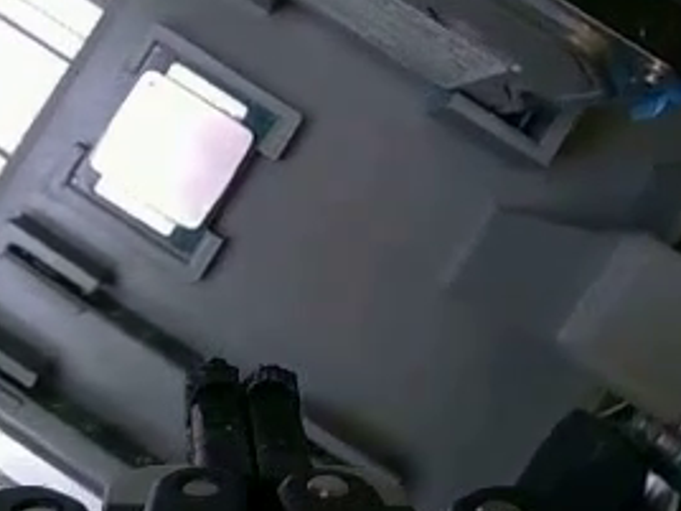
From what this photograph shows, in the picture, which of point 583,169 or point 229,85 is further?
point 583,169

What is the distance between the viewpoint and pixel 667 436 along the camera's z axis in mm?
286

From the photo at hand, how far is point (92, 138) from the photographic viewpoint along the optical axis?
31.8cm

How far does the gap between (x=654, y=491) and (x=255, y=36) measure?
0.567 feet

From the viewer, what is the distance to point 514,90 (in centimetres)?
26.0

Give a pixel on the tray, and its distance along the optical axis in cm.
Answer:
(397,247), 33.3 cm

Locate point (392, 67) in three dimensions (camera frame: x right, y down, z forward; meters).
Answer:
(0.017, -0.061, 0.328)

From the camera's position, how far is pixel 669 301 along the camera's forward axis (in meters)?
0.20

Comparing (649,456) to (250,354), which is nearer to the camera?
(649,456)

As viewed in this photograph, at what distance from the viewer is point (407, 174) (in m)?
0.33

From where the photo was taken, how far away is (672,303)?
0.661 ft

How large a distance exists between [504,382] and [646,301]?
5.65 inches

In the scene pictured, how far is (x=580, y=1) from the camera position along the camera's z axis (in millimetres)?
183

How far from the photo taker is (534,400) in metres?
0.34

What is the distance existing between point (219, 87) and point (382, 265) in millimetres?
78

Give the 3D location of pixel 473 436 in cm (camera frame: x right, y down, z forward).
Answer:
(4.1, 5.7, 34.1)

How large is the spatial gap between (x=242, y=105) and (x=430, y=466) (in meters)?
0.13
